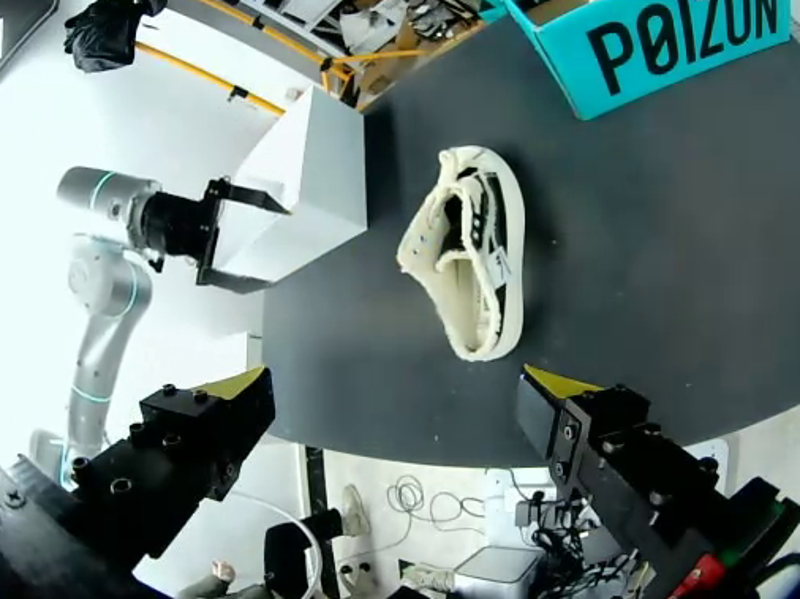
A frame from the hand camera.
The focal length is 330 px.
- Planning a pinch grasp: is the shoe seen at 470,245 narrower than the 2 inches finger gap? True or false?
- False.
- Range to the shoe seen at 470,245? Round it. Don't use digits.
- Twelve inches.
